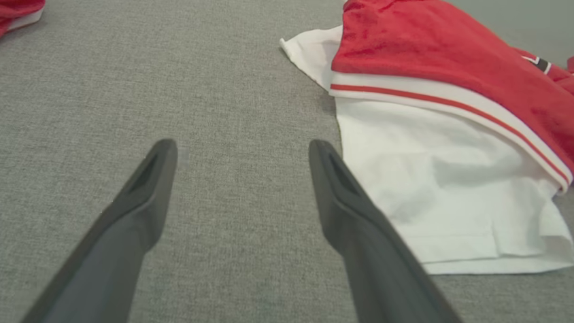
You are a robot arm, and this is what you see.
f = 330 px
How far is the spot at 521,100 from where the picture was taken? -> 219 millimeters
How far is the spot at 468,317 from where the picture was taken? -> 173 millimeters
How far is the spot at 9,241 from where the picture was taken? -> 133 millimeters
How far is the spot at 402,145 from where the picture was taken? -> 213 millimeters
